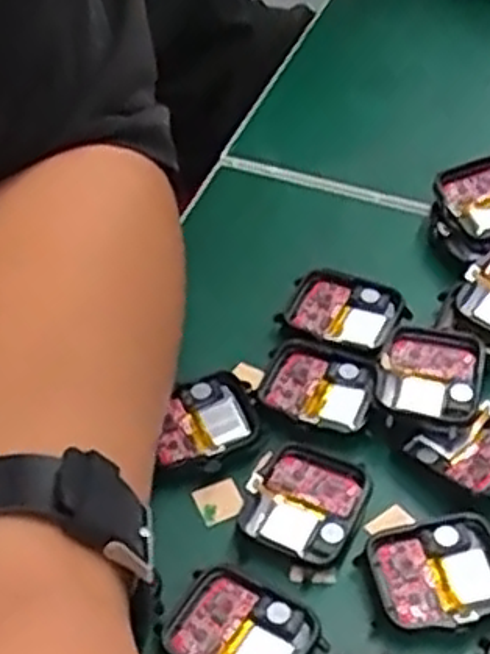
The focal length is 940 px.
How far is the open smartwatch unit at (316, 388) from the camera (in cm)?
35.1
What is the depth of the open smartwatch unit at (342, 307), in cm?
37.5
